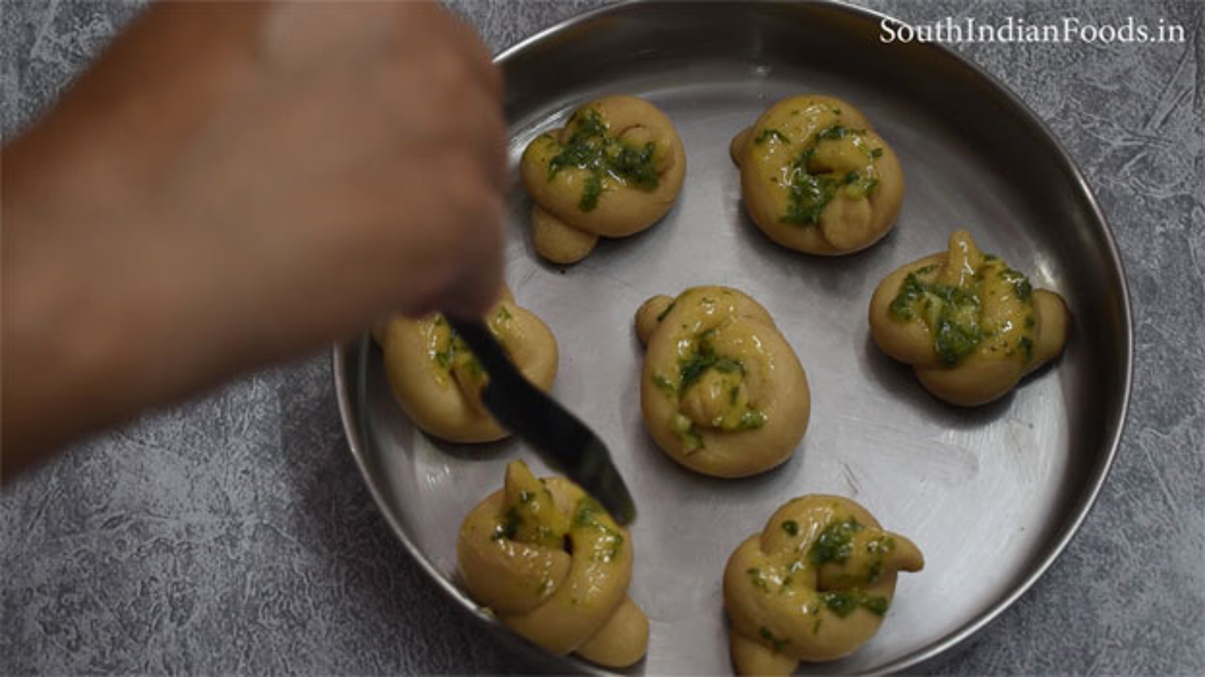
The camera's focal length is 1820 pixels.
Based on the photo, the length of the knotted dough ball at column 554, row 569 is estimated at 2.6 inches.
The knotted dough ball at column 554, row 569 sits 21.0 inches from the camera.
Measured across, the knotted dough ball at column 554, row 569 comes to 1.7 inches.
